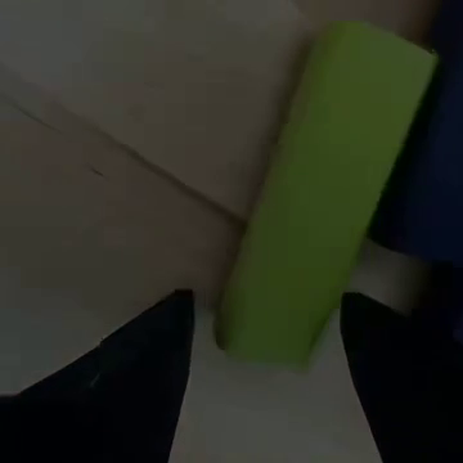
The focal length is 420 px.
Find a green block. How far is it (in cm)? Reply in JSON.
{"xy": [368, 72], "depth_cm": 7.7}
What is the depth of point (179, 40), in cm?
8.5
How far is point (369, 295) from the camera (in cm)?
10.9
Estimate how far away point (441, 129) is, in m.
0.08
